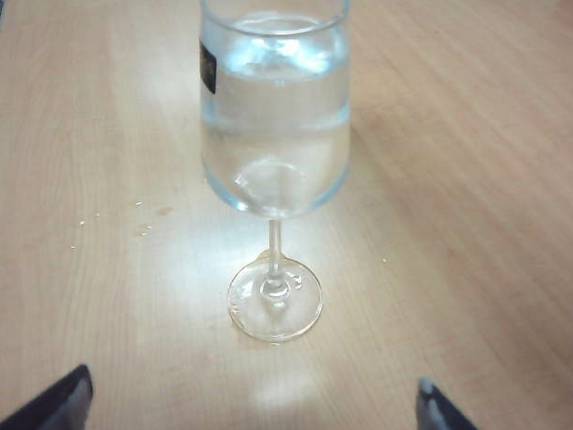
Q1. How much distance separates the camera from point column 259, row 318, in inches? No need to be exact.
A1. 12 in.

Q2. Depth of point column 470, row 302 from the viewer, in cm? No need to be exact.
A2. Somewhere near 33 cm.

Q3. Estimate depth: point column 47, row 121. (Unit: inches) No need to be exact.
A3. Somewhere near 18 in.

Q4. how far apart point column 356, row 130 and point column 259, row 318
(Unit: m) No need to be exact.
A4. Estimated: 0.25 m.

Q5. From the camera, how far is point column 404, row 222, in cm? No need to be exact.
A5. 38 cm or so.

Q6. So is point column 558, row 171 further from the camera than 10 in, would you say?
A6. yes

